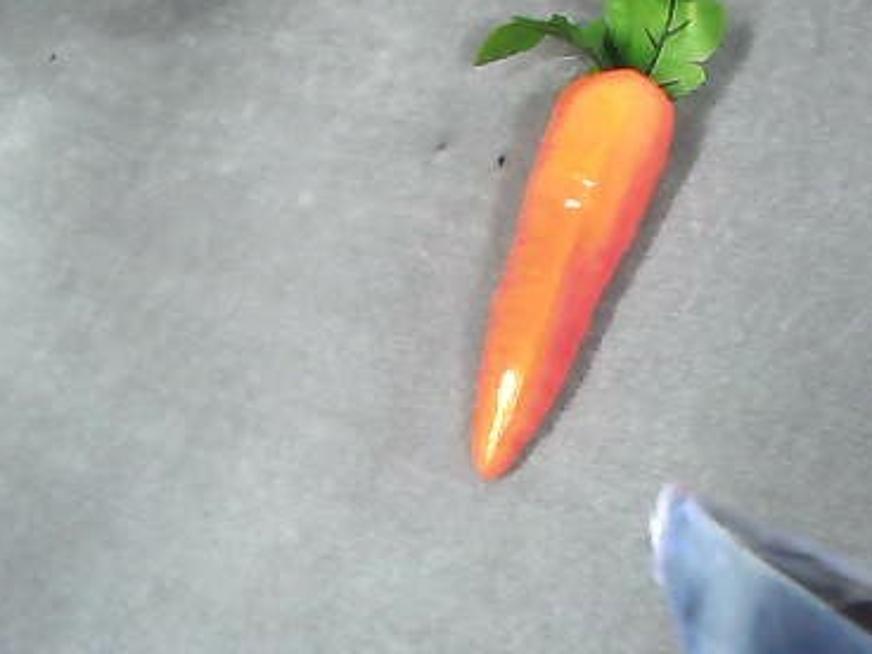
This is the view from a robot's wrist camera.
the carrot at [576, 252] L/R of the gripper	Right
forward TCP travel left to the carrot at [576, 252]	8.2 in
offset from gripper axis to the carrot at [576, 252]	3.5 in right, 1.3 in down
